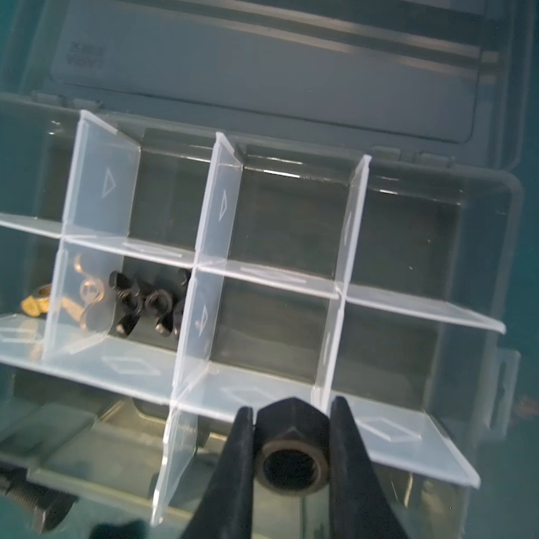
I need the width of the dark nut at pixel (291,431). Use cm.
Somewhere near 1.9 centimetres.

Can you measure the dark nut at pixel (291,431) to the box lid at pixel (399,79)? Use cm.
About 19.9 centimetres apart.

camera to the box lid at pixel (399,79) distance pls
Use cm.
Roughly 18.9 centimetres from the viewpoint.

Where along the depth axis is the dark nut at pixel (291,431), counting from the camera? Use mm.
Roughly 78 millimetres from the viewpoint.

